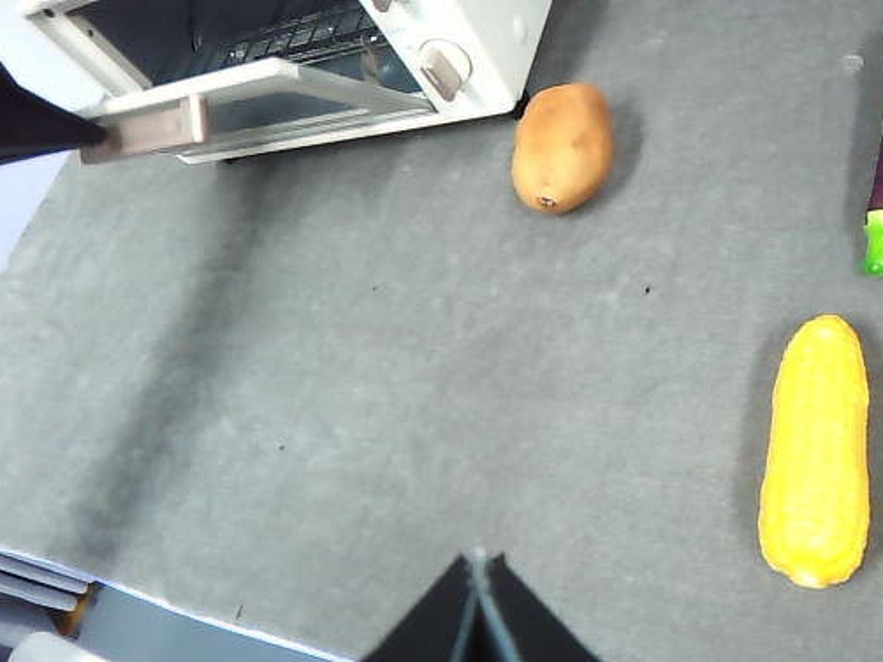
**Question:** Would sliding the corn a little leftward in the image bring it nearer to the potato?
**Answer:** yes

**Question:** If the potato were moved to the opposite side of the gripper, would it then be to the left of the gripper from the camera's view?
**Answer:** yes

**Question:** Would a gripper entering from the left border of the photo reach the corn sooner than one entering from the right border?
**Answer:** no

